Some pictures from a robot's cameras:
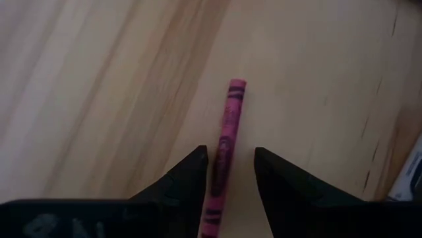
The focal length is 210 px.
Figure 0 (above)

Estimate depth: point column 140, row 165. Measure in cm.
10
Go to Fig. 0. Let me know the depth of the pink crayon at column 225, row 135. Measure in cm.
11
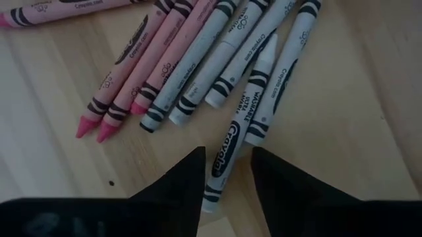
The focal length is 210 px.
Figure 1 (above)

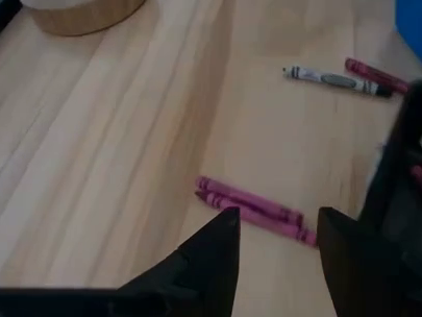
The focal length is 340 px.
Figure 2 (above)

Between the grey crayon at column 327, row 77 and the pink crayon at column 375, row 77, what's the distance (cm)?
4
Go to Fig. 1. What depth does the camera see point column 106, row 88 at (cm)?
10
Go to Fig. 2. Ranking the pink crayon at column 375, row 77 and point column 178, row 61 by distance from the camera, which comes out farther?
point column 178, row 61
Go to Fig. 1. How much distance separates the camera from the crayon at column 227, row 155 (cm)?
9
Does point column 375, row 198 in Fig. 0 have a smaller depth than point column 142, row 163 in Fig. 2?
yes
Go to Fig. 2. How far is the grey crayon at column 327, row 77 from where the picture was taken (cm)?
27
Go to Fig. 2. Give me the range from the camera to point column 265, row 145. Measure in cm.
25
